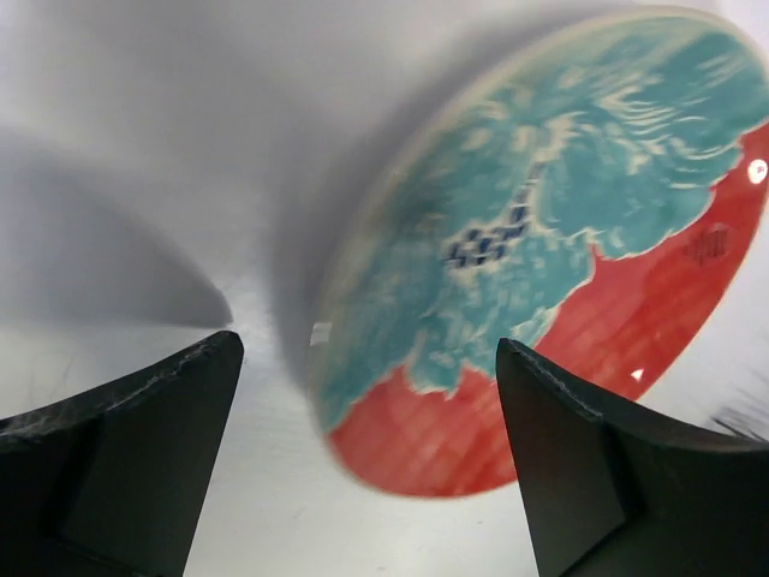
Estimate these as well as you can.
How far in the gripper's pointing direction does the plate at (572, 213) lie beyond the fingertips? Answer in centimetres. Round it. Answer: 6 cm
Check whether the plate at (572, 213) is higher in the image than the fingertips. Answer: Yes
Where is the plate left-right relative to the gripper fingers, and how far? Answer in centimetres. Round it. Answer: Right: 8 cm
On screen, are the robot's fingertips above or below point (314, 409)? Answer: Above
